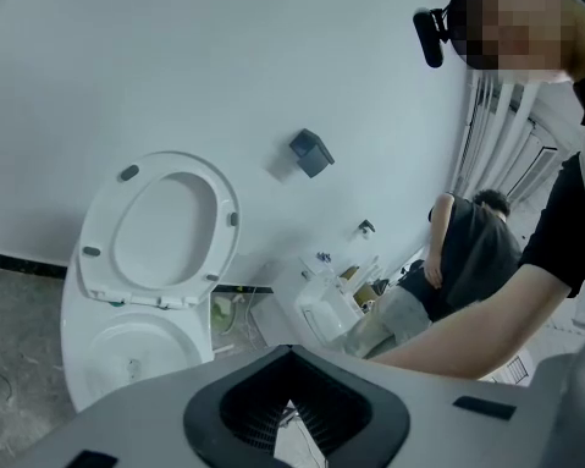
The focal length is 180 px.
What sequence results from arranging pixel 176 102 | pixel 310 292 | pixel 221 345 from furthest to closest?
pixel 310 292 → pixel 221 345 → pixel 176 102

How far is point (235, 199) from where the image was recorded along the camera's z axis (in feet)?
1.521

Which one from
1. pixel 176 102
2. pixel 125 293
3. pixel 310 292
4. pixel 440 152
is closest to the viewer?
pixel 125 293

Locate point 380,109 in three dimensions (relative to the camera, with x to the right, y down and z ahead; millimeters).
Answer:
(482, -694, 875)

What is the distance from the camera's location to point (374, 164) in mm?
1165

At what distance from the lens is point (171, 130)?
1.651 feet

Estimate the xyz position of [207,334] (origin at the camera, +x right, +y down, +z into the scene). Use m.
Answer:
(-0.275, 0.318, 0.505)

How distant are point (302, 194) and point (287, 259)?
22.35 inches

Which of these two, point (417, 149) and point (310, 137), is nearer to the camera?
point (310, 137)

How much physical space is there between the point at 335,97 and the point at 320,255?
94.9 centimetres

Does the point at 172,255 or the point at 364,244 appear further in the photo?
the point at 364,244

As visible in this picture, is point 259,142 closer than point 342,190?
Yes

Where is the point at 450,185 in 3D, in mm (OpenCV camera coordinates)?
(2390, -792, 2313)

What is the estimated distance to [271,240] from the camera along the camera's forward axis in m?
1.154

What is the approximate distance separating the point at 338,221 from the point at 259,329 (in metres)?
1.032

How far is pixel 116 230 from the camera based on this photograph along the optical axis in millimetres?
303

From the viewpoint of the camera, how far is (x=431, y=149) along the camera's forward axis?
139.7cm

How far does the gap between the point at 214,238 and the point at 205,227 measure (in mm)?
37

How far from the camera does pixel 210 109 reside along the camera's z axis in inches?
20.95

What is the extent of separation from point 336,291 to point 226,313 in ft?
3.991

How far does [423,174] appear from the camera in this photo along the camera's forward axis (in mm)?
1612

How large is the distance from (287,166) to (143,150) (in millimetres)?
593

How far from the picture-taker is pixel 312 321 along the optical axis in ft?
3.500
